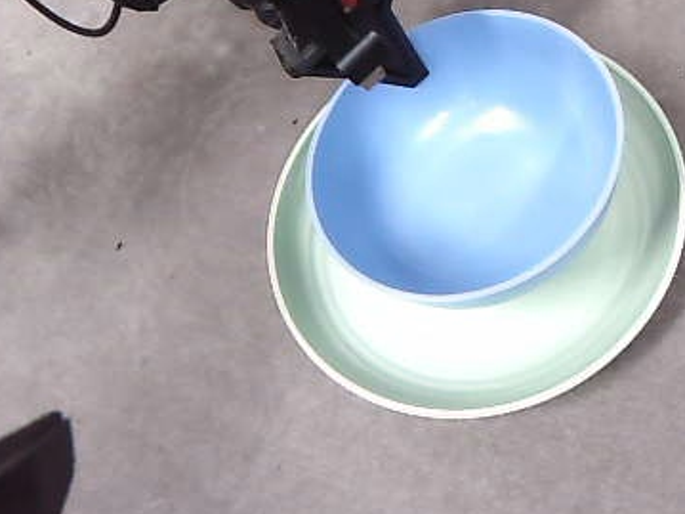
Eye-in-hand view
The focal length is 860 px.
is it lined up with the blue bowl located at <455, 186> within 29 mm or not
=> no
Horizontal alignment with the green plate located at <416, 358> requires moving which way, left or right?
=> right
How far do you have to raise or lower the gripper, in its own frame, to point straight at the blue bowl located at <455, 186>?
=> down 60 mm
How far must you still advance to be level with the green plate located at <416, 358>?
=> 250 mm
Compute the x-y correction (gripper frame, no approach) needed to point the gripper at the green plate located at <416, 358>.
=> right 14 mm / down 130 mm
